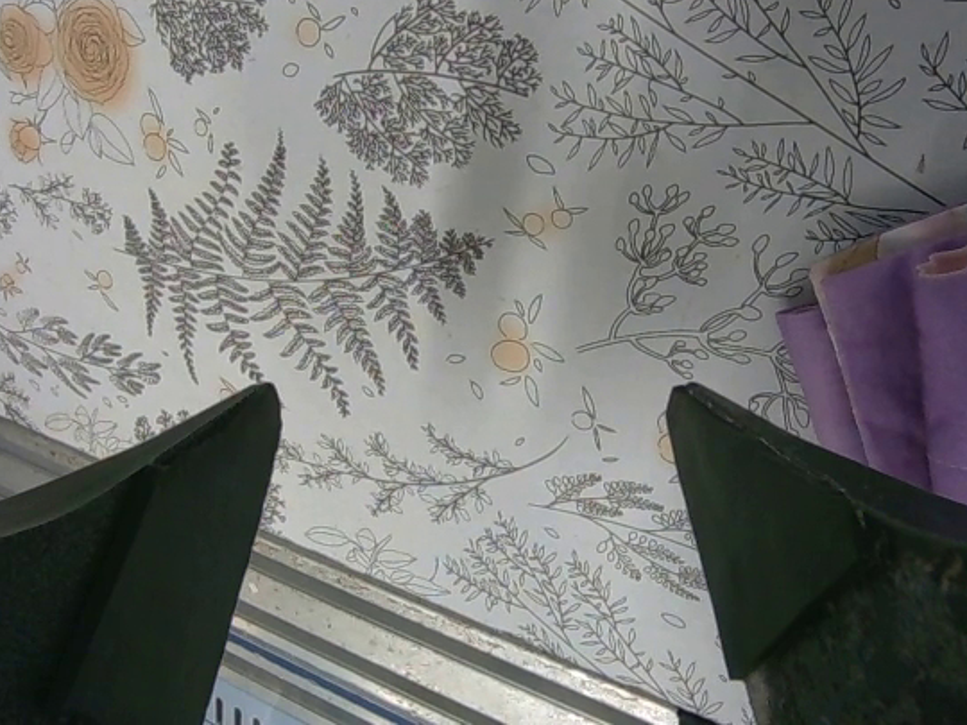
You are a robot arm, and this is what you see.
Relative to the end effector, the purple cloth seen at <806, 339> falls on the right.
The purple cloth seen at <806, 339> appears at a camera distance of 179 millimetres.
